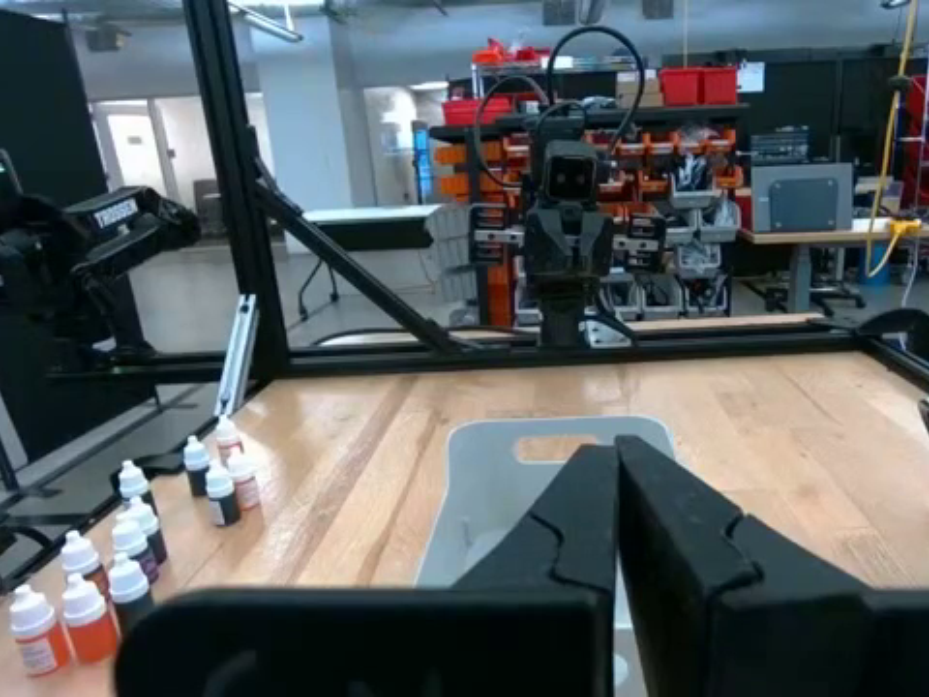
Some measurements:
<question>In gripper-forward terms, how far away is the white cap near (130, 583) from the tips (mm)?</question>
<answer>184 millimeters.</answer>
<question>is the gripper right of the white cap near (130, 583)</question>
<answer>Yep.</answer>
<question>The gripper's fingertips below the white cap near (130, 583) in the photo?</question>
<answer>Nope.</answer>
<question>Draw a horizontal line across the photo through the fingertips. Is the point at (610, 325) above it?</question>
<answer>Yep.</answer>
